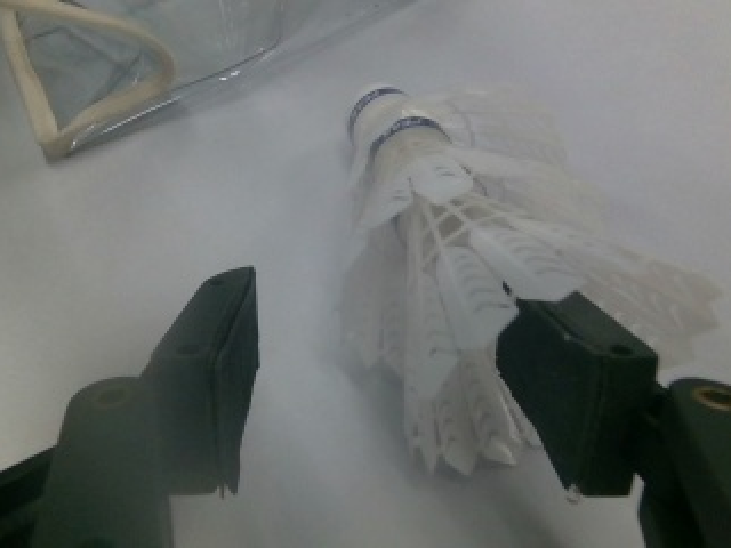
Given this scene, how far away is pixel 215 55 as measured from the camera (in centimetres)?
22.7

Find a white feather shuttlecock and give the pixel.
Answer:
[446, 263]

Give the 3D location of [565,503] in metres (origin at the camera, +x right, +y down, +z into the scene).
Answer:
(0.044, 0.051, 0.113)

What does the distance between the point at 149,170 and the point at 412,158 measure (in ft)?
0.425

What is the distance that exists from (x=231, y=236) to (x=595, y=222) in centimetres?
11.7

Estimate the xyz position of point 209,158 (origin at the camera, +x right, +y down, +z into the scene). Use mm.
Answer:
(-64, -47, 199)

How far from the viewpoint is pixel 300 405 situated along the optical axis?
5.25 inches

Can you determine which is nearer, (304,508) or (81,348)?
(304,508)

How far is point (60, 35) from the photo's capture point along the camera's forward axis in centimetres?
27.0

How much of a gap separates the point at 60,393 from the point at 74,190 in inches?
3.69

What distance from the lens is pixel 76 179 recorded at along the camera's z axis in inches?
8.02

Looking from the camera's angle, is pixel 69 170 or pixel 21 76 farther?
pixel 21 76

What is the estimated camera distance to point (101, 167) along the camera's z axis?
205 millimetres

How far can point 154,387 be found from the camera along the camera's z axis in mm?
68

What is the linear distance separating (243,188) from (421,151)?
8.7 cm

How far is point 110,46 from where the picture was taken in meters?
0.253

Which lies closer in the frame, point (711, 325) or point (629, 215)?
point (711, 325)

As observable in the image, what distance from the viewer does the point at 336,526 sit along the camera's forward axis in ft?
0.377
